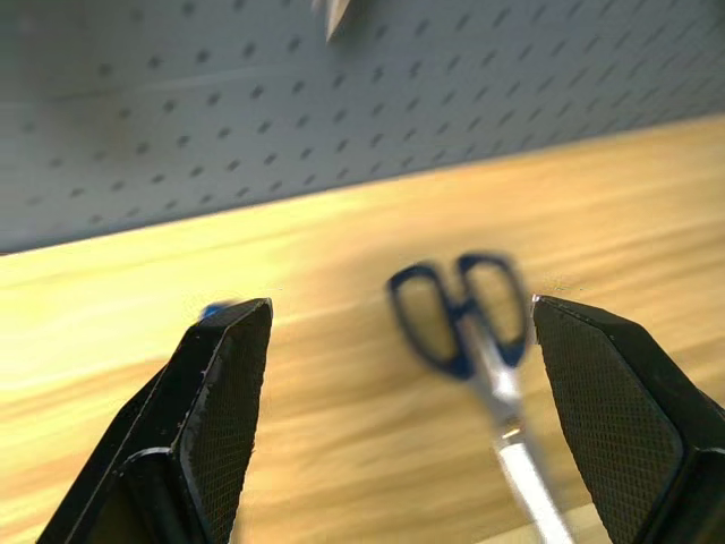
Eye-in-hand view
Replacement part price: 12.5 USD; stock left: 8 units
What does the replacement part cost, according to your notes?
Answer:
12.5 USD
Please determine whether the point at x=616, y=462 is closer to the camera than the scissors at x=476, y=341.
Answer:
Yes
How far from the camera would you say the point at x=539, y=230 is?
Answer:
31.5 centimeters
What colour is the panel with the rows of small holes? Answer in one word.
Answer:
Grey
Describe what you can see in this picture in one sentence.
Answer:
Two black gripper fingers frame a blurry view of a pair of scissors on a light wooden surface, with a grey perforated panel behind and a small blue object partly hidden by the left finger.
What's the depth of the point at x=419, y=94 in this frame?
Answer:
31.1 centimeters
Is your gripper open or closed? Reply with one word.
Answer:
Open
